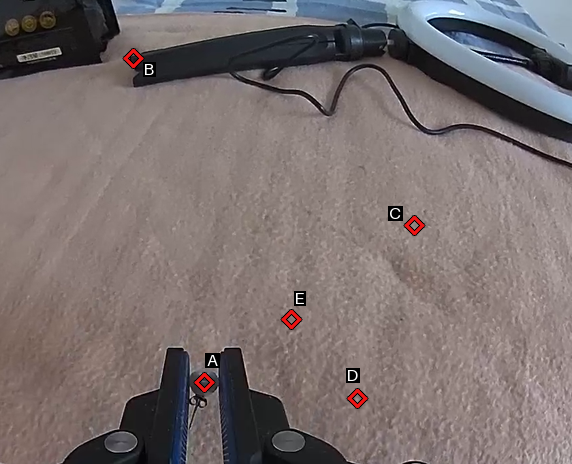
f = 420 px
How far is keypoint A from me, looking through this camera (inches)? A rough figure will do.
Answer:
About 5 inches
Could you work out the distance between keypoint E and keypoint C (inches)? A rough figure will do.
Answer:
About 3 inches
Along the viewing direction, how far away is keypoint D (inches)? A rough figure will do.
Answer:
About 6 inches
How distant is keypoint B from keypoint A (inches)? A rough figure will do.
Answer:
About 10 inches
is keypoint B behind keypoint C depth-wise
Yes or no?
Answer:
Yes
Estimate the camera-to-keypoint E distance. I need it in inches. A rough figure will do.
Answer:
About 7 inches
